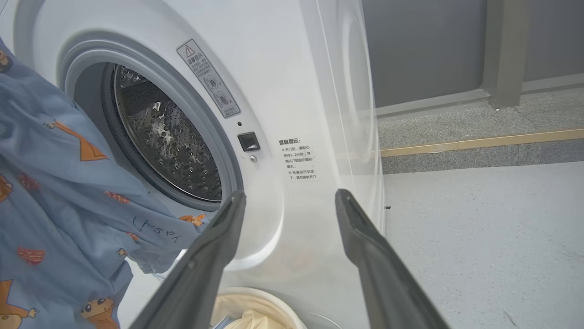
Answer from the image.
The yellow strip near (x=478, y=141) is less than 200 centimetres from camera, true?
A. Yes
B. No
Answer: A. Yes
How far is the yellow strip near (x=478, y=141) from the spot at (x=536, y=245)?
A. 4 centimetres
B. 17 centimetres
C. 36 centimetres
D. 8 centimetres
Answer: C. 36 centimetres
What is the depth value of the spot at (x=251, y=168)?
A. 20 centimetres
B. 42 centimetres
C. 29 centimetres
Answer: C. 29 centimetres
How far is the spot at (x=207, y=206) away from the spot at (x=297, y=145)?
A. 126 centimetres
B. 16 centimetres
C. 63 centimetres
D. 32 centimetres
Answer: D. 32 centimetres
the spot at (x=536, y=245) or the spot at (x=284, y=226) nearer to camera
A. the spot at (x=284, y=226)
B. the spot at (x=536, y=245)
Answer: A. the spot at (x=284, y=226)
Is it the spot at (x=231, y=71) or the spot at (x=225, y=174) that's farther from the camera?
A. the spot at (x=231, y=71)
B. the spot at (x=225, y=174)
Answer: B. the spot at (x=225, y=174)
